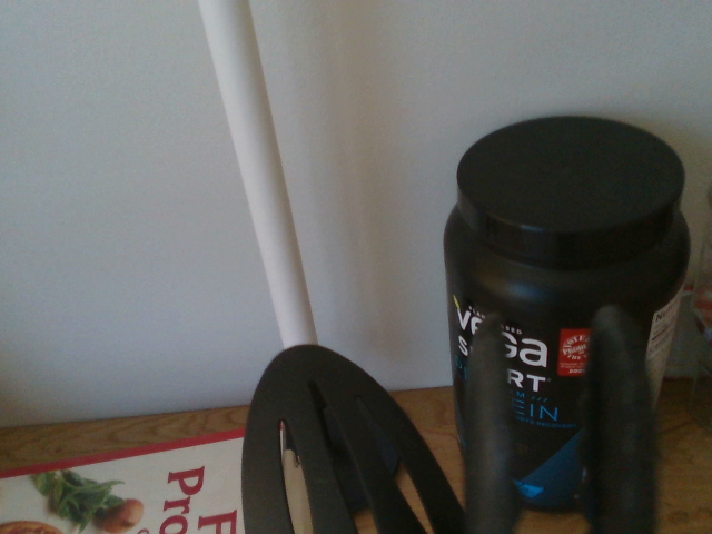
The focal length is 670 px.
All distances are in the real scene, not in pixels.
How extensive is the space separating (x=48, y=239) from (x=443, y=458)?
32.9cm

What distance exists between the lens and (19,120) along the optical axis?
0.423 metres

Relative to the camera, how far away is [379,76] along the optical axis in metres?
0.402

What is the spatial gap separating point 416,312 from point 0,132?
0.310m

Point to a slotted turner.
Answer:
(334, 446)

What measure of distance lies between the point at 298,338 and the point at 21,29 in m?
0.244

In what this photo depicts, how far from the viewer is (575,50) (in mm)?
391

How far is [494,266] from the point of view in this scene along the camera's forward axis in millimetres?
356

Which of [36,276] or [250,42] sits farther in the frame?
[36,276]

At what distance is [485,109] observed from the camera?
1.358 ft

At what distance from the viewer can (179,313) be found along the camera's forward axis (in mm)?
524

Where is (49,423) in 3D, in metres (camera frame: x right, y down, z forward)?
(-0.272, 0.138, 0.605)

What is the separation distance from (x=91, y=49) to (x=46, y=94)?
4.4 cm

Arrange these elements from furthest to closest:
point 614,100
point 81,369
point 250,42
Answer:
point 81,369 > point 614,100 > point 250,42

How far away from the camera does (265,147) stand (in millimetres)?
358

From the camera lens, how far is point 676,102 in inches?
16.14

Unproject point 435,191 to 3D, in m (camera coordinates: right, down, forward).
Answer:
(0.053, -0.052, 0.451)

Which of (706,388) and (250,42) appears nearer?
(250,42)
